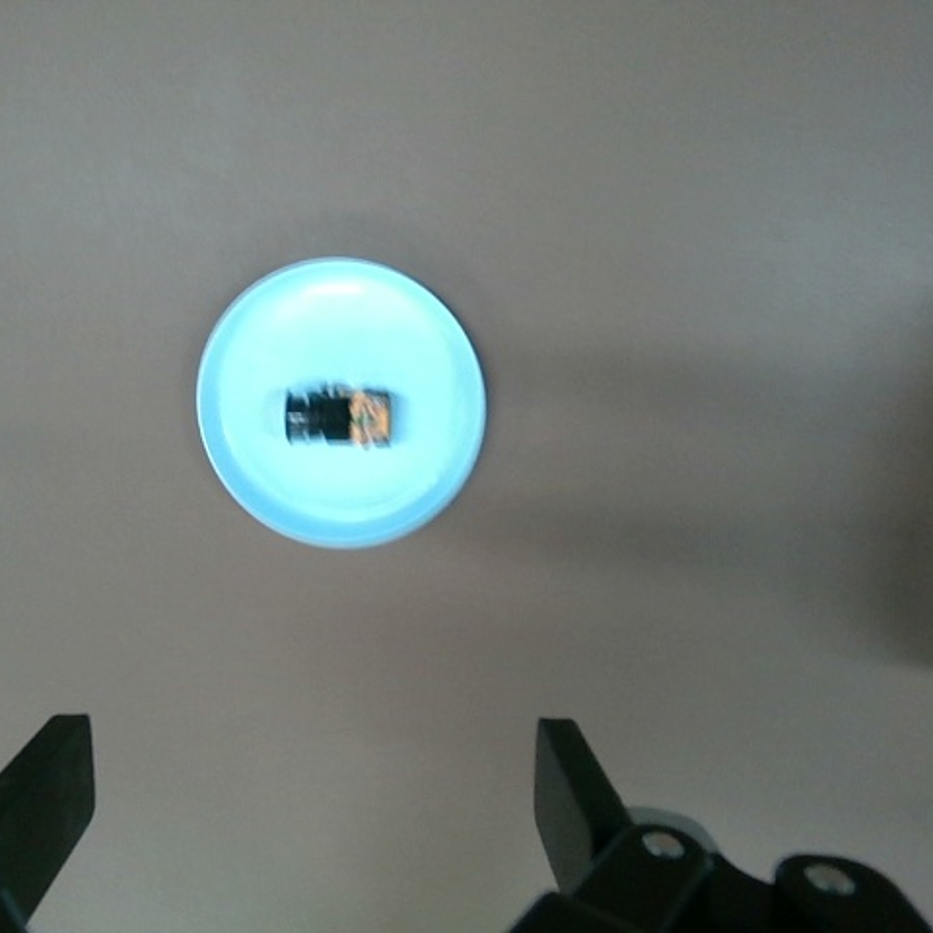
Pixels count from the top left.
In the gripper frame, the blue plate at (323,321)'s up/down displacement from the approach line is 132 mm up.
Measured along the approach axis, the fingertips are short of the blue plate by 336 mm.
